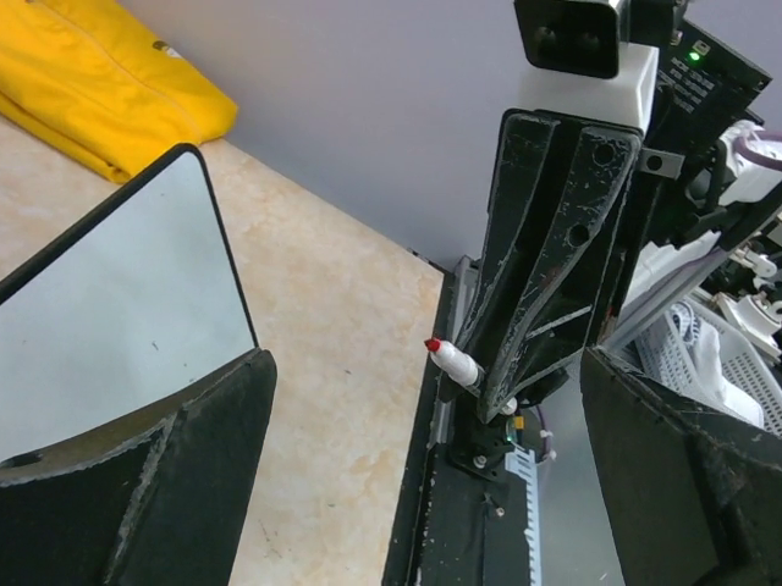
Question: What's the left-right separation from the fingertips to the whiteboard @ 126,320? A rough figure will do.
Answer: 0.16 m to the left, approximately.

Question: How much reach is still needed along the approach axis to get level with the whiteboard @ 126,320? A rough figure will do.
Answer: Approx. 0.08 m.

